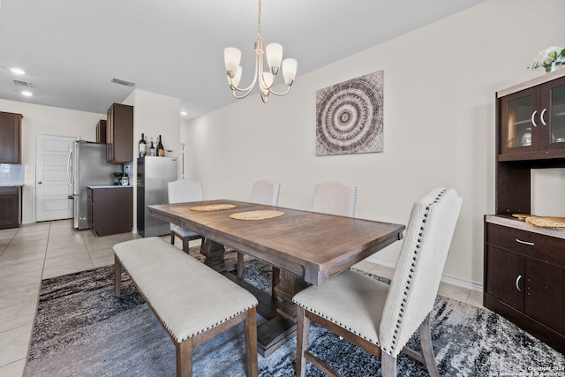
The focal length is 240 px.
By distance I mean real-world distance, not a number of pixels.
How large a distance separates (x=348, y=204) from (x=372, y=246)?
0.98 meters

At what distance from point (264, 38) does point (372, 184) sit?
7.04 ft

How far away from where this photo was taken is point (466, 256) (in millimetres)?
2309

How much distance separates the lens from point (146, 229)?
4.04 metres

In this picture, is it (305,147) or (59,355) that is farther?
(305,147)

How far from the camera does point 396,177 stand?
2734 millimetres

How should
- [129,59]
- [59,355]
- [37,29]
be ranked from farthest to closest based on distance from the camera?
[129,59] → [37,29] → [59,355]

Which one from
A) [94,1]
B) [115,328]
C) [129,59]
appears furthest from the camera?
[129,59]

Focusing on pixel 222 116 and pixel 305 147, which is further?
pixel 222 116

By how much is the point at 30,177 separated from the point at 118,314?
5496 mm

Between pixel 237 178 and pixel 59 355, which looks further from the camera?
pixel 237 178

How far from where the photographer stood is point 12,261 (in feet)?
9.44

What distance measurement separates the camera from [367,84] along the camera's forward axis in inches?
116

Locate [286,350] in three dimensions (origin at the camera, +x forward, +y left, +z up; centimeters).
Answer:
(146, -2, -101)

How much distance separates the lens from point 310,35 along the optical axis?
265cm

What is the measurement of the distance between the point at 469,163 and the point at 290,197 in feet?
7.82

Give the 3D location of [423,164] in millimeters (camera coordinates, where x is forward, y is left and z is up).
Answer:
(2541, -1517, 257)

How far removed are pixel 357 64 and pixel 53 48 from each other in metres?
3.79

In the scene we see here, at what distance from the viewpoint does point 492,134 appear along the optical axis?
2137 millimetres

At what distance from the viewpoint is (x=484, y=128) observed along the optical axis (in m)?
2.18

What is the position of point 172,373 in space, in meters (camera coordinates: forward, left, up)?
(1.28, 0.59, -1.00)

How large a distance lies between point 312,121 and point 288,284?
261 centimetres

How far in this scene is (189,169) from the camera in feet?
22.2
